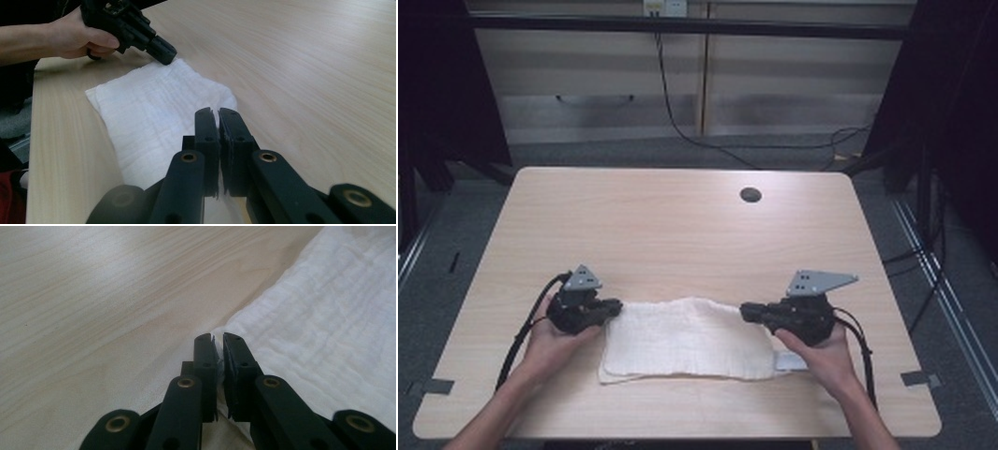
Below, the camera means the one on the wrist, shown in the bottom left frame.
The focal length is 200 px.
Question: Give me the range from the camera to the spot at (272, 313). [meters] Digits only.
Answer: 0.121

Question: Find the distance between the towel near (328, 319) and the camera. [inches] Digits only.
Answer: 5.0

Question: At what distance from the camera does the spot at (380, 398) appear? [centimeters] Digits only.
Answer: 9.6

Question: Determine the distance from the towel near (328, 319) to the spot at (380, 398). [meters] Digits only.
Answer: 0.051

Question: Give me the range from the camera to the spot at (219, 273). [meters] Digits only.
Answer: 0.157

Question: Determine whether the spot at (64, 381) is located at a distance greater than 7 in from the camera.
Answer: no

